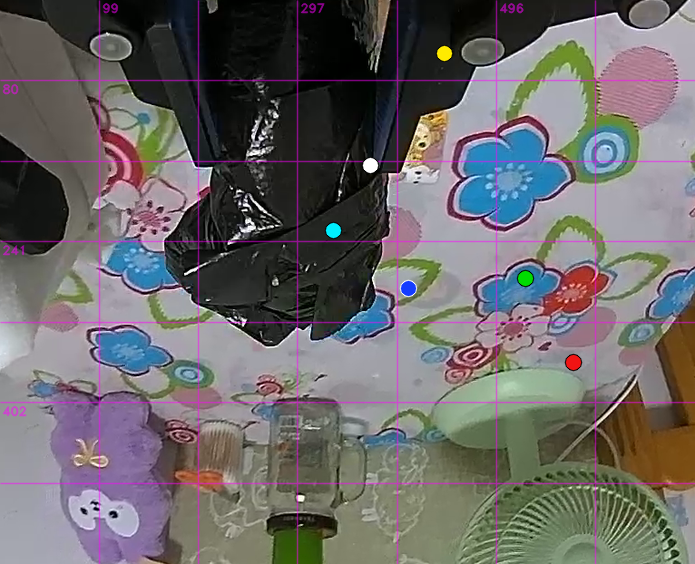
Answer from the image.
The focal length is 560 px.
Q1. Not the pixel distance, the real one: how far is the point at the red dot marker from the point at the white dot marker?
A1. Somewhere around 49.5 cm.

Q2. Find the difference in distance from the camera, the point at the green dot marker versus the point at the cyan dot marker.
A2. Roughly 31.3 cm.

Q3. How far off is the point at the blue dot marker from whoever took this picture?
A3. Close to 43.9 cm.

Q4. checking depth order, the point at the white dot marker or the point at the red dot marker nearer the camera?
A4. Closer: the point at the white dot marker

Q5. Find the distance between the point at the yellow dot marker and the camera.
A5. I'd say 7.9 cm.

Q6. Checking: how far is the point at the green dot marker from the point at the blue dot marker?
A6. ~9.5 cm

